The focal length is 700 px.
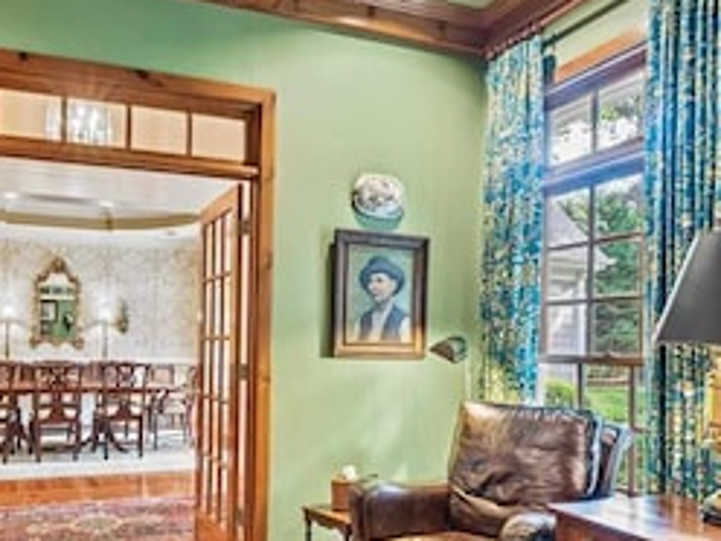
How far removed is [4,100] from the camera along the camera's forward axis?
3024mm

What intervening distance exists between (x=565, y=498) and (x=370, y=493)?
2.38 ft

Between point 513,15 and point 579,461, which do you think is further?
point 513,15

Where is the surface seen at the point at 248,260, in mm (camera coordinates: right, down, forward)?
(-601, -35, 3561)

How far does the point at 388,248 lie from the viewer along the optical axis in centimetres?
377

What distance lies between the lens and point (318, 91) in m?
3.69

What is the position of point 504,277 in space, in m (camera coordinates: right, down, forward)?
(0.69, 0.06, 3.72)

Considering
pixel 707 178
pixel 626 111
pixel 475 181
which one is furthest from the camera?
pixel 475 181

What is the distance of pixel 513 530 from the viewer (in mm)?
2268

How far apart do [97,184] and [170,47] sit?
3.18m

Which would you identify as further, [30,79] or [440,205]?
[440,205]

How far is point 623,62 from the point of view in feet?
11.1

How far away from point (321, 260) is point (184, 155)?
0.86 meters

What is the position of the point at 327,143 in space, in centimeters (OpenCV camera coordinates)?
(-21, -63, 370)

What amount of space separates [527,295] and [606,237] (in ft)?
1.43

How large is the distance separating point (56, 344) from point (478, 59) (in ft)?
23.0

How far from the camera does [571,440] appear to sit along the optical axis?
9.01ft

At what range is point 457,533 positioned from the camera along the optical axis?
9.16 ft

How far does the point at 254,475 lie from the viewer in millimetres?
3332

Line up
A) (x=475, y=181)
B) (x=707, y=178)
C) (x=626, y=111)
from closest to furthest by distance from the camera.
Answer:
1. (x=707, y=178)
2. (x=626, y=111)
3. (x=475, y=181)

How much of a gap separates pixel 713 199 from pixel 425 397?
1728 millimetres

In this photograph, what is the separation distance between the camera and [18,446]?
668 cm

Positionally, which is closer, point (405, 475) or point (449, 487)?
point (449, 487)
